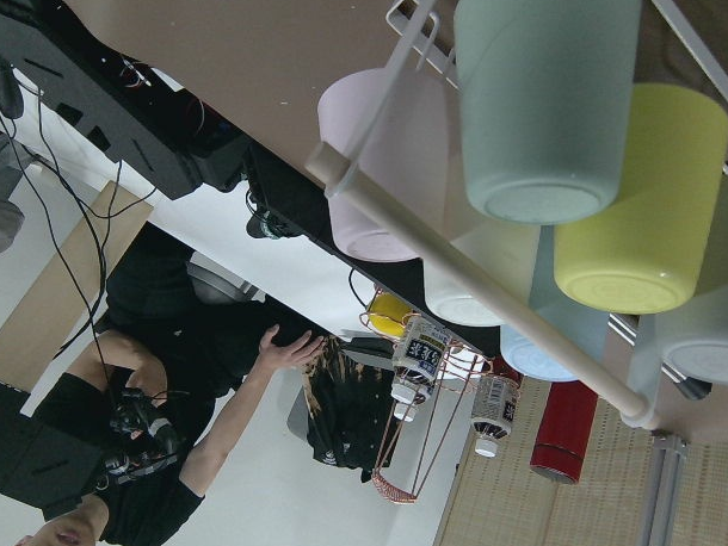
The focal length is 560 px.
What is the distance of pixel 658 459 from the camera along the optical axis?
0.83m

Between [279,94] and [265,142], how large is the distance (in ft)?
0.28

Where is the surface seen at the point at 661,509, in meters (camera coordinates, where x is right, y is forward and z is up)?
(0.437, 0.804, -0.348)

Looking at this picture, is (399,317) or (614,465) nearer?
(399,317)

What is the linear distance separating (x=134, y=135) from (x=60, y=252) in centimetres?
55.5

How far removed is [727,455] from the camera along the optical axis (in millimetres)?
831

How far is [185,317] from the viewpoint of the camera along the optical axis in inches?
57.36

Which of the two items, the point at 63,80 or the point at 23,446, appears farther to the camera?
the point at 23,446

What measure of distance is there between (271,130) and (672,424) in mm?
669

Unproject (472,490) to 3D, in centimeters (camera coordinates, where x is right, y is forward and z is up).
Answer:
(24.8, 126.8, -50.1)

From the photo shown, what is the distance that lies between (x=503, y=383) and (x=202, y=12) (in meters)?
0.59

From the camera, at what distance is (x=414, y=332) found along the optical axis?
2.533 feet

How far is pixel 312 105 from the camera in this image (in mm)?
389

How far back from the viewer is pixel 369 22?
304mm

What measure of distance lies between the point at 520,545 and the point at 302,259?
2.306ft

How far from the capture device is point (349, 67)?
1.117 feet

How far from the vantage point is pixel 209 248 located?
1.08 meters

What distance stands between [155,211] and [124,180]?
78mm

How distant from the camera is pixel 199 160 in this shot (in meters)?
0.53

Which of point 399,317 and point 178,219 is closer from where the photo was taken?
point 399,317

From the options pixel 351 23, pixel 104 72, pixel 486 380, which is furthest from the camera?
pixel 486 380

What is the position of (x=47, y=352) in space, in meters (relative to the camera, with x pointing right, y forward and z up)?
(-0.537, 0.942, -0.135)

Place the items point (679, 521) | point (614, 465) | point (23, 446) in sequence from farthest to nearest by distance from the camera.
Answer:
point (614, 465) > point (23, 446) > point (679, 521)
